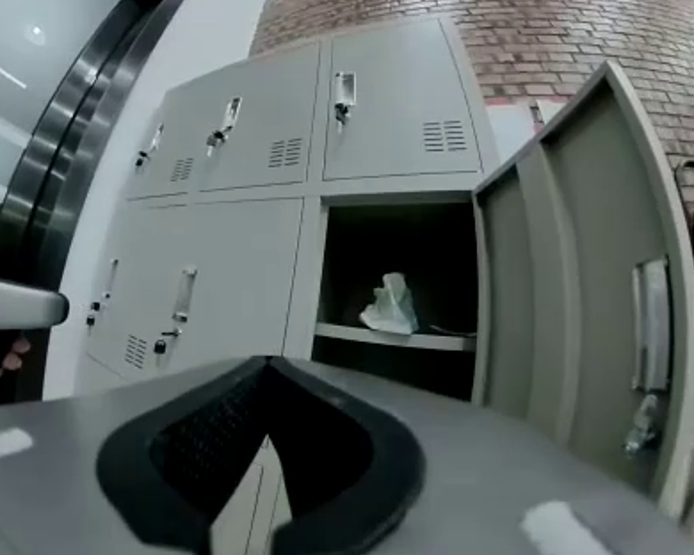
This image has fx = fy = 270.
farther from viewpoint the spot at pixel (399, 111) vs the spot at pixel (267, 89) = spot at pixel (267, 89)
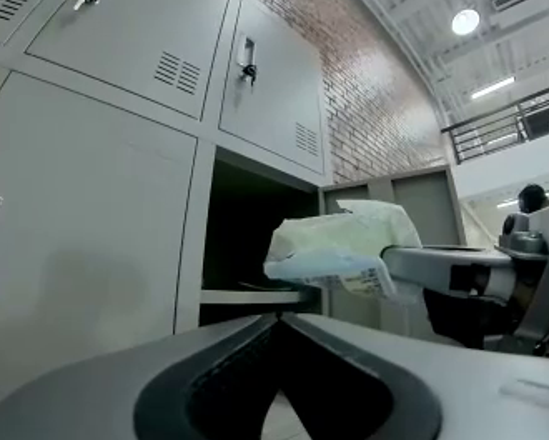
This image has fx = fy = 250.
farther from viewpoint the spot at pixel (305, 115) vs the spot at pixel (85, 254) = spot at pixel (305, 115)
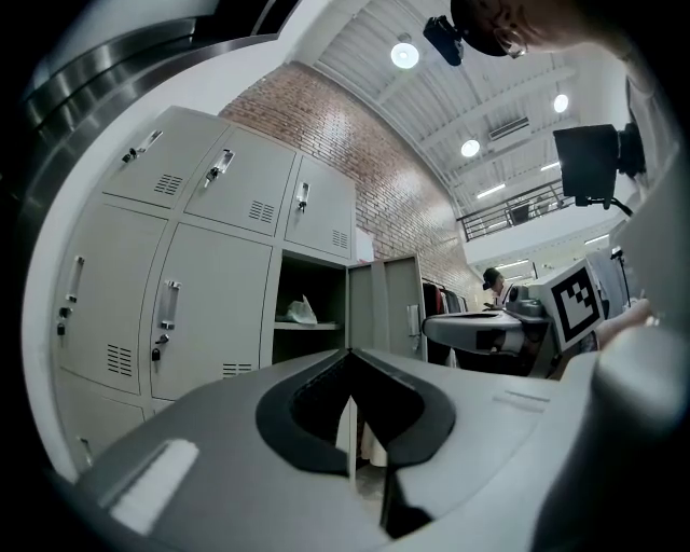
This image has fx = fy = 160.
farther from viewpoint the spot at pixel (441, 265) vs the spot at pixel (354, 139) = spot at pixel (441, 265)
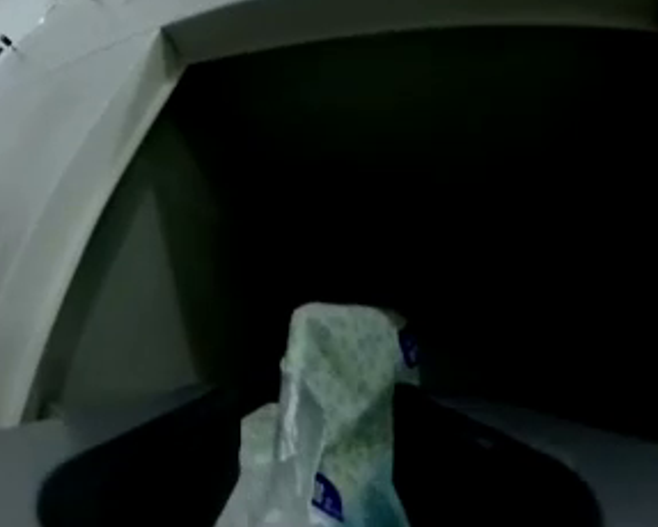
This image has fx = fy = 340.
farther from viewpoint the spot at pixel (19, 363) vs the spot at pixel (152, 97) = spot at pixel (152, 97)
